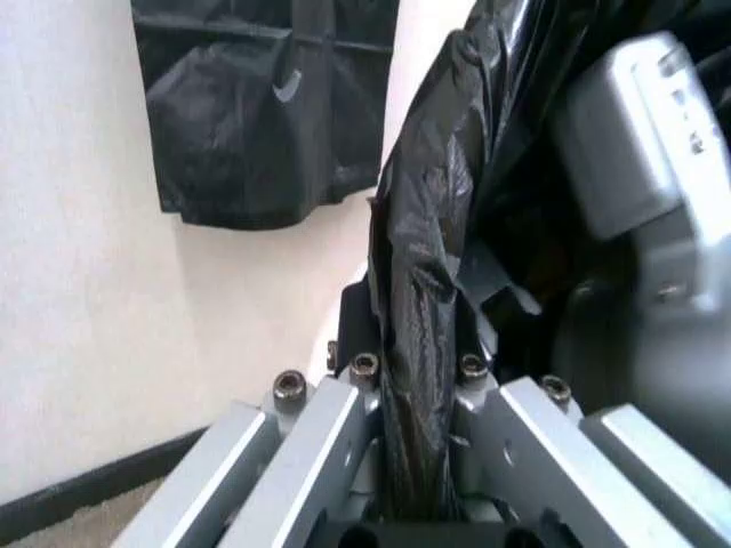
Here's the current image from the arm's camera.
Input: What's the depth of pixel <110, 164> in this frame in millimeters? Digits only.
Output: 384
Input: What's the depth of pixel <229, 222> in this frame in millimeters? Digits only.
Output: 371
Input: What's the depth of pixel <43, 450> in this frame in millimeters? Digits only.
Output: 472
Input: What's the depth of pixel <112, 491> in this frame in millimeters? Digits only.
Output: 540
